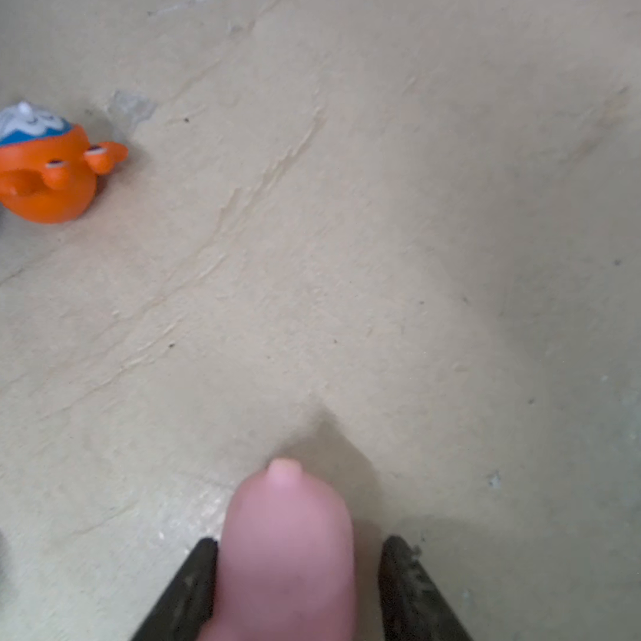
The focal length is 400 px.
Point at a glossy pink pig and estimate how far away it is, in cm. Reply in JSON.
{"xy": [277, 635], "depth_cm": 7.8}
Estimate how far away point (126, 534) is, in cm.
10.9
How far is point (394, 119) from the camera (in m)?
0.11
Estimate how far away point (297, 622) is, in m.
0.08
